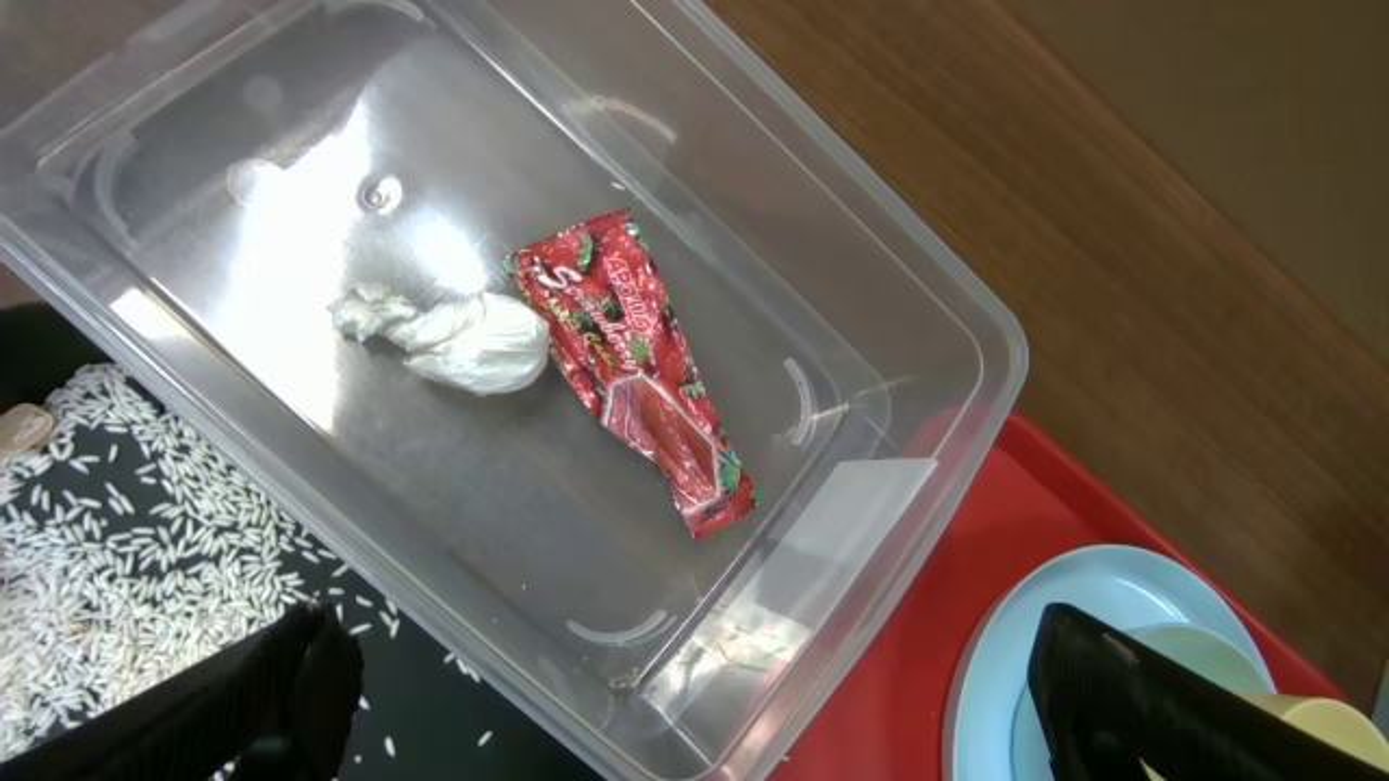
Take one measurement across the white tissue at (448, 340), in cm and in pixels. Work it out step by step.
True span ≈ 7.7 cm
Endpoints: (344, 333), (547, 348)
Apparent span = √((547 − 344)² + (348 − 333)²) = 204 px
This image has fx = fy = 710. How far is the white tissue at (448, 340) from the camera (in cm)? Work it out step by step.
Depth = focal length × true span ÷ apparent span = 710 × 7.7 ÷ 204 = 26.8 cm
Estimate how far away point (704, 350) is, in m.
0.306
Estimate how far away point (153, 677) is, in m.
0.230
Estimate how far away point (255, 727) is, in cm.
7.5
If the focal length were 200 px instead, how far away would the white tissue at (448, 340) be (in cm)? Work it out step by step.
Depth = focal length × true span ÷ apparent span = 200 × 7.7 ÷ 204 = 7.5 cm
